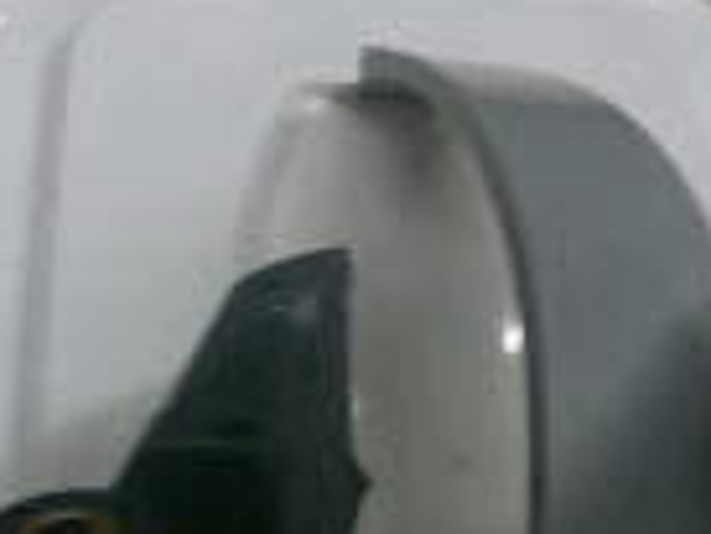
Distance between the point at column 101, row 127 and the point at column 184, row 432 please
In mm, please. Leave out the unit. 104
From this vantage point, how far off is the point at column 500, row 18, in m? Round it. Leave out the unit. 0.20
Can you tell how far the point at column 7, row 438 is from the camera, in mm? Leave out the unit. 131
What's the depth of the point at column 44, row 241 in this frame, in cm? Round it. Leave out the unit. 16
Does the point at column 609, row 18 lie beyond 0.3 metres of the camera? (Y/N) N
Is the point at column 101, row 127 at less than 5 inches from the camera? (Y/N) N
